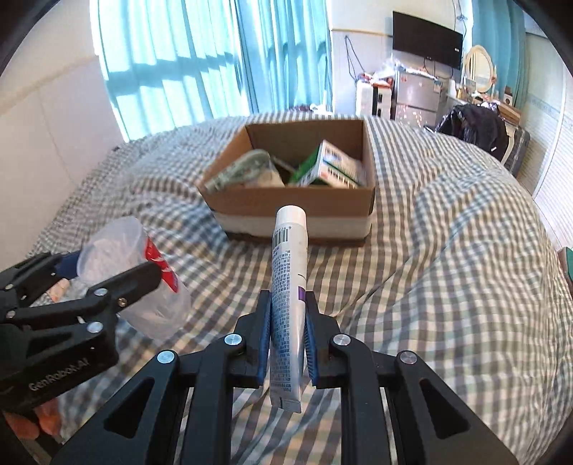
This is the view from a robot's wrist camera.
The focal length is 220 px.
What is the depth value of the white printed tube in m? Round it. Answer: 0.10 m
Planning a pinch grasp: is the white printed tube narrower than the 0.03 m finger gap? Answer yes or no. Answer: yes
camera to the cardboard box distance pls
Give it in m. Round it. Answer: 0.26 m
